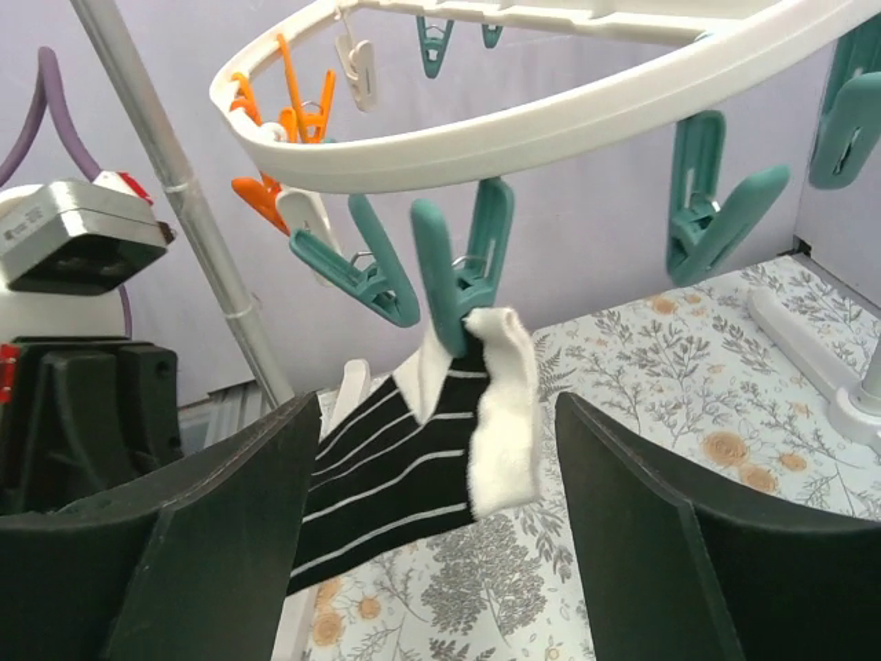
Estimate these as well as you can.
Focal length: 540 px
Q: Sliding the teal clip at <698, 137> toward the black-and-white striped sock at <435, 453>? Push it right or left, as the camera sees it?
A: Left
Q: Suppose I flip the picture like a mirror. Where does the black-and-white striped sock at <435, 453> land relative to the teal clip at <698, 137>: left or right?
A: Right
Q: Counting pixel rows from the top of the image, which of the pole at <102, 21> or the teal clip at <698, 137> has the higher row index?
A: The teal clip
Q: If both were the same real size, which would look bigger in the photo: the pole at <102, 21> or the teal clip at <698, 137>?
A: The teal clip
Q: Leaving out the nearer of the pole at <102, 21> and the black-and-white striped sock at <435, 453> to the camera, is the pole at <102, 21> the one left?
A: Yes
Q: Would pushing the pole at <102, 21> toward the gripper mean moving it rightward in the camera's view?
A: Yes
